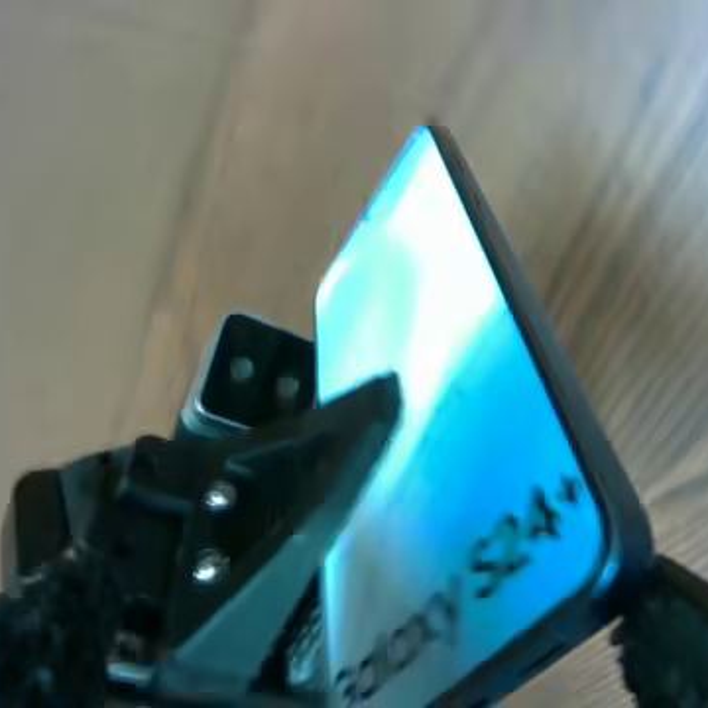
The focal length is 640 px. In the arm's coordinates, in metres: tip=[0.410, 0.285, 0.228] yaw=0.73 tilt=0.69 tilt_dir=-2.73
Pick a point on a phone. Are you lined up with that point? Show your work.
Phone: at (447, 374)
Going straight down, the gripper lands at: (457, 529)
Gap right in the image ≈ -0.016 m
Gap up in the image ≈ 0.021 m
Image right, in the arm's axes = (cos(yaw), sin(yaw)) = (cos(0.73), sin(0.73)) = (0.745, 0.667)
Image up, in the arm's axes = (-sin(yaw), cos(yaw)) = (-0.667, 0.745)
Move = gap right × image right + gap up × image up = -0.016 × (0.745, 0.667) + 0.021 × (-0.667, 0.745) = (-0.026, 0.005) m
Target = tip + move = (0.410, 0.285) + (-0.026, 0.005) = (0.384, 0.290) m
Length of the move = √((-0.026)² + 0.005²) = 0.026 m
Lined up (within 0.02 m)? 0.026 ≥ 0.02, so no
